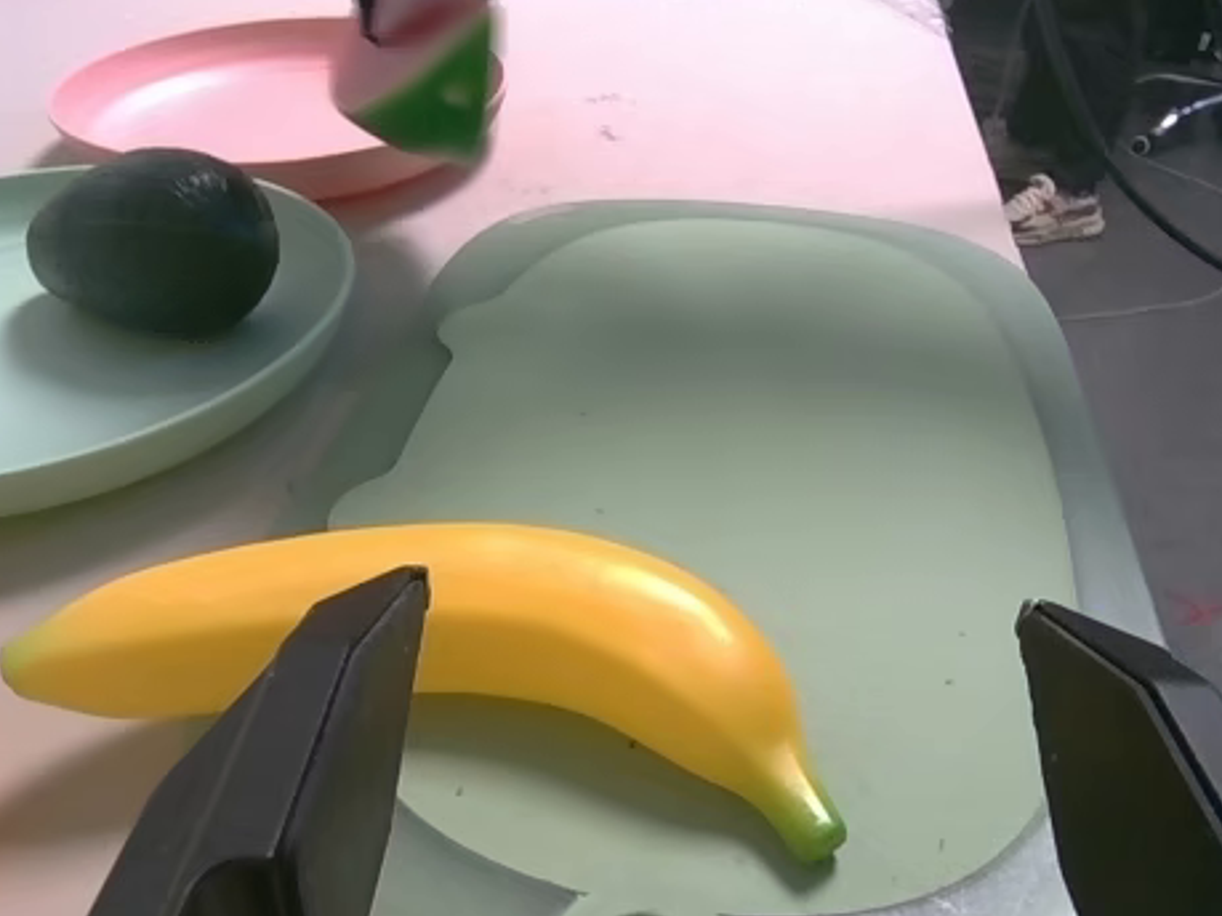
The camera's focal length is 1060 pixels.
Of the round pink plastic plate and the yellow banana, the more distant from the viewpoint is the round pink plastic plate.
From the viewpoint of this photo, the dark green avocado is 0.300 m away.
Width-wise, the dark green avocado comes in at 0.072 m.
